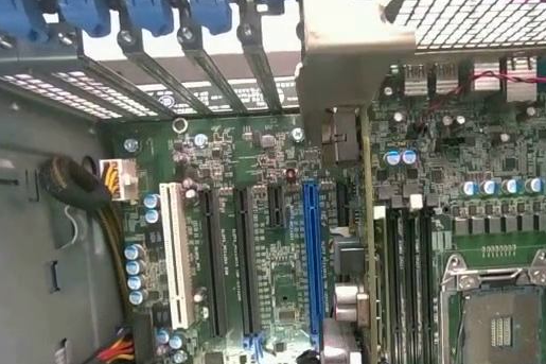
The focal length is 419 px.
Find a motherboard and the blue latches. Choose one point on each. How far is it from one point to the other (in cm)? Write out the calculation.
Motherboard: pixel (269, 266), depth ≈ 25.7 cm
Blue latches: pixel (151, 2), depth ≈ 12.5 cm
Offset across the image ≈ 9.1 cm
Depth offset = 25.7 - 12.5 = 13.2 cm
Total distance = sqrt(offset across the image^2 + depth offset^2) = sqrt(9.1^2 + 13.2^2) = 16.0 cm
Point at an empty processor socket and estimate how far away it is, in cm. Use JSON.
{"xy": [503, 336], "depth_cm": 26.3}
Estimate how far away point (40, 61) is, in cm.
14.2
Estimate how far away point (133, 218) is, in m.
0.251
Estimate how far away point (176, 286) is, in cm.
24.4
